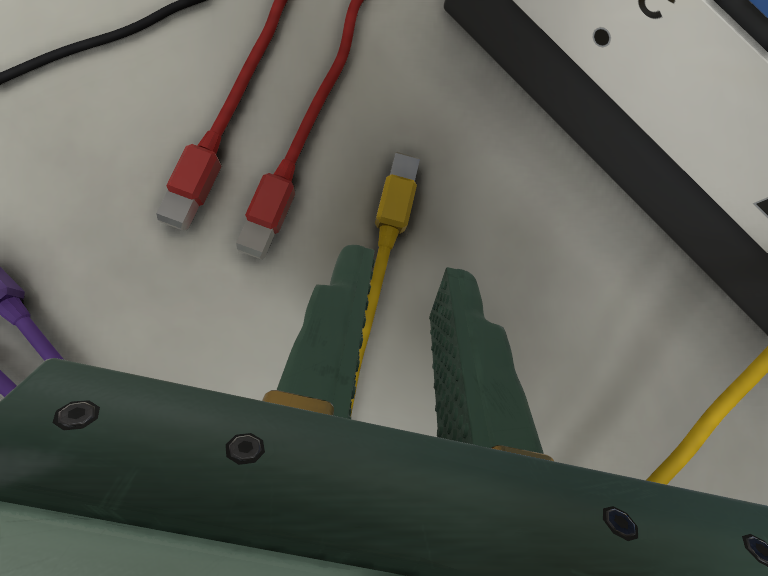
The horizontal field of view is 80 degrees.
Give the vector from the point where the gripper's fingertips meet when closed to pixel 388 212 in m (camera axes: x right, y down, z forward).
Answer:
(-0.004, -0.032, 0.052)

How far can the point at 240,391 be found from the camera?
0.641ft

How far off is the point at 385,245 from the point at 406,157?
44mm

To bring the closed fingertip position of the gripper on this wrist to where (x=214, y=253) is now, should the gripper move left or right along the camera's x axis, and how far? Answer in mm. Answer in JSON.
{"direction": "left", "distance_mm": 83}

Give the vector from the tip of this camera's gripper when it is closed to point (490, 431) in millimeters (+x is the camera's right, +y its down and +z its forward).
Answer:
(14, 29, -65)

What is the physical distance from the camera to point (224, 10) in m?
0.23

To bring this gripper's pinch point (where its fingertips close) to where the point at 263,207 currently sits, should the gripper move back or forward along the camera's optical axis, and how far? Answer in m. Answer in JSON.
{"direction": "forward", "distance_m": 0.046}

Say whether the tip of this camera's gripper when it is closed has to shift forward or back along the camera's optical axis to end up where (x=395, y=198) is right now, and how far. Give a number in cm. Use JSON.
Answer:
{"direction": "forward", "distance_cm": 5.4}

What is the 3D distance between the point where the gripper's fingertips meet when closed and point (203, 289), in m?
0.10

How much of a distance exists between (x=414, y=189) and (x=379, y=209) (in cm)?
1.9

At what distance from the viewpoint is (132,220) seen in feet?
0.67

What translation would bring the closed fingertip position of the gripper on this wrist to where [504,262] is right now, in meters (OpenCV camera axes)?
(0.052, -0.011, 0.067)

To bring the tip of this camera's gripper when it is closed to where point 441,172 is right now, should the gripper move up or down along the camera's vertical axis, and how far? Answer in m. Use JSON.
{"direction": "up", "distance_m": 0.055}

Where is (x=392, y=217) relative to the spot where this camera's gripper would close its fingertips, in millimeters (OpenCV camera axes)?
(-3, -30, 52)

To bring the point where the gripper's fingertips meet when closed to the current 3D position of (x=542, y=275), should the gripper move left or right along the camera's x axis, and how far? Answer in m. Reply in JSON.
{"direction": "right", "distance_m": 0.070}

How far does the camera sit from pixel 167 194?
0.20 meters

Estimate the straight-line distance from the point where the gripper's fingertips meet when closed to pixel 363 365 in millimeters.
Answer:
64

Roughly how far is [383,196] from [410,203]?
0.01m

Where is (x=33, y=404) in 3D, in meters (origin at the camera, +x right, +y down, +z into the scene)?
(-0.043, 0.014, 0.056)

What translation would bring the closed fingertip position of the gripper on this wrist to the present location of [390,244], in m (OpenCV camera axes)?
(-0.003, -0.018, 0.053)
